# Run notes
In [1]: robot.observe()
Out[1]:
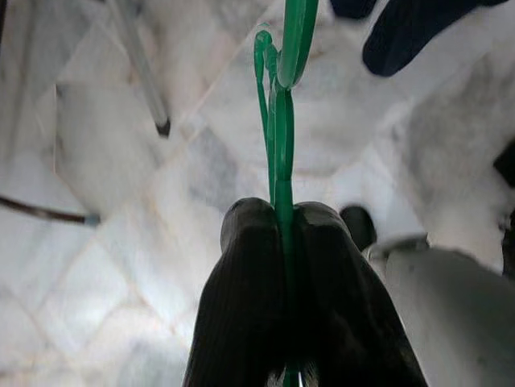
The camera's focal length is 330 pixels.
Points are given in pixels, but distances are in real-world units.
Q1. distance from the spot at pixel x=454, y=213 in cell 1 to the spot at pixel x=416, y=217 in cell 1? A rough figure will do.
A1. ~63 mm

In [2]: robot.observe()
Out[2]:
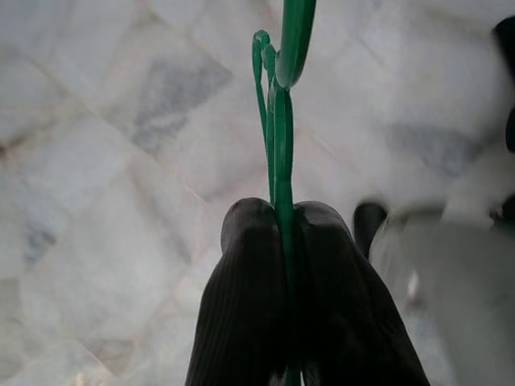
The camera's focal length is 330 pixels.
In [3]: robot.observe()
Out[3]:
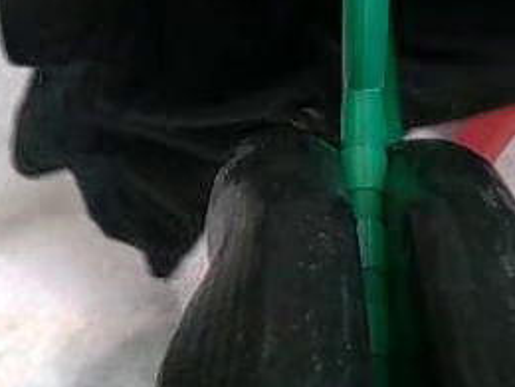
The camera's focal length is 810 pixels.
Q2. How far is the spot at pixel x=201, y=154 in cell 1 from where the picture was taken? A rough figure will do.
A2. About 622 mm.

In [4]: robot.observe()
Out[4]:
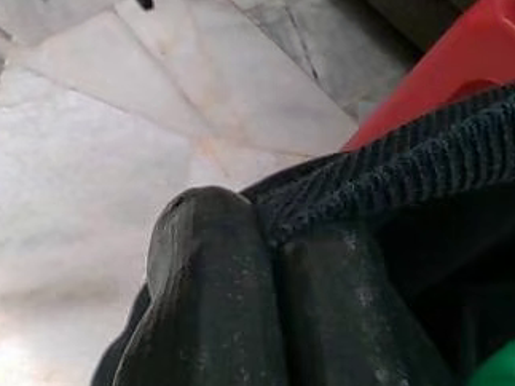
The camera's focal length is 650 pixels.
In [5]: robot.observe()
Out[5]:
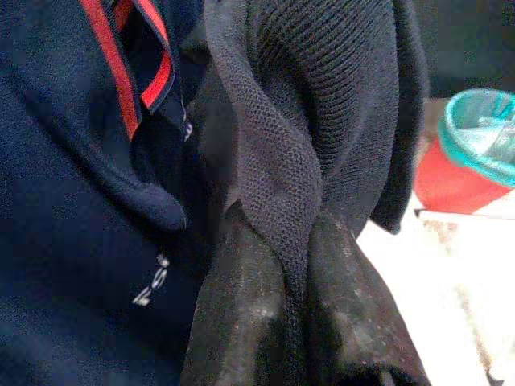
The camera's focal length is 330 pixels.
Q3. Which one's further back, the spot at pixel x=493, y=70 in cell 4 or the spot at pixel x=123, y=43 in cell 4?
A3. Probably the spot at pixel x=123, y=43 in cell 4.

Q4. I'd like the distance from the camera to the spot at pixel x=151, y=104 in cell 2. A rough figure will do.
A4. About 674 mm from the camera.

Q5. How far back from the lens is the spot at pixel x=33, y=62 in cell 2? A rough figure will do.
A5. That's 806 mm.

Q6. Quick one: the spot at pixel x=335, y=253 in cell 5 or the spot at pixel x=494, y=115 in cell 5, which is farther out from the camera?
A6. The spot at pixel x=494, y=115 in cell 5 lies farther out.

